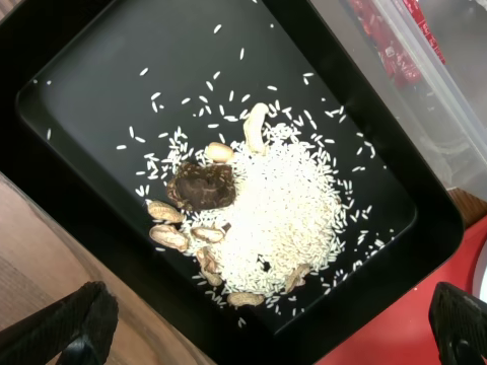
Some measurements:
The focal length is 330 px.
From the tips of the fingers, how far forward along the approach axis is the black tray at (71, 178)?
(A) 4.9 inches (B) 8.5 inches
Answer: (A)
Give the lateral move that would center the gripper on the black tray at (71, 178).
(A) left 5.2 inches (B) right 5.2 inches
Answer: (A)
